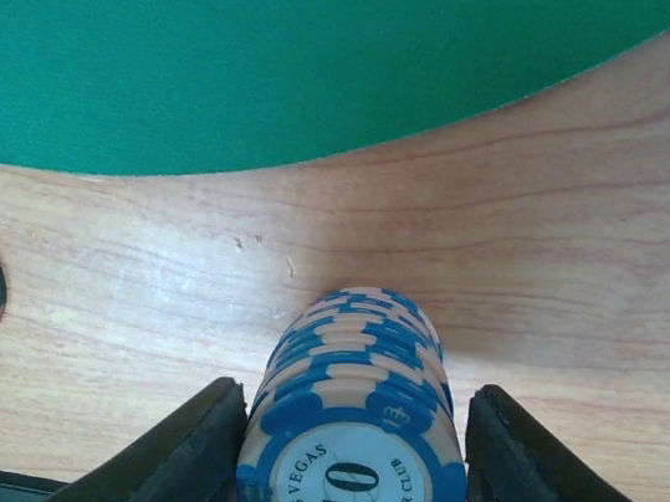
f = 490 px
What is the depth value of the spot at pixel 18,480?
155 millimeters
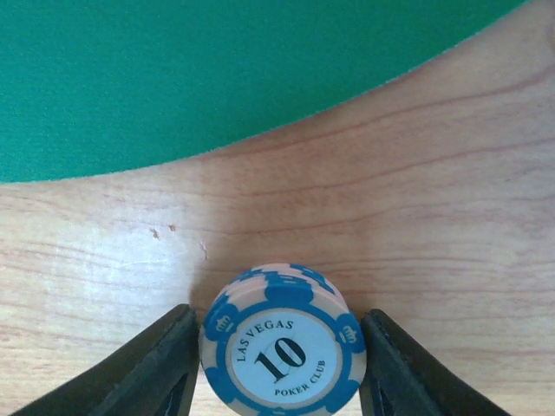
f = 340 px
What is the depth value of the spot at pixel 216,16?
77 millimeters
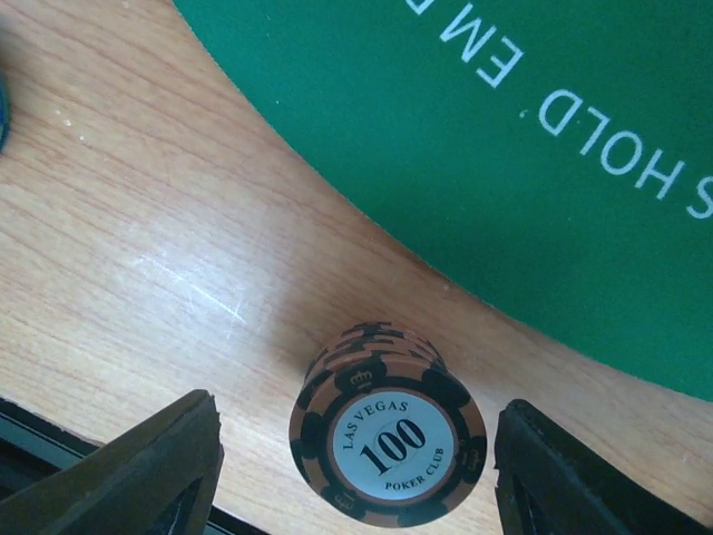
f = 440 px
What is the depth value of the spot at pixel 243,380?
125 millimeters
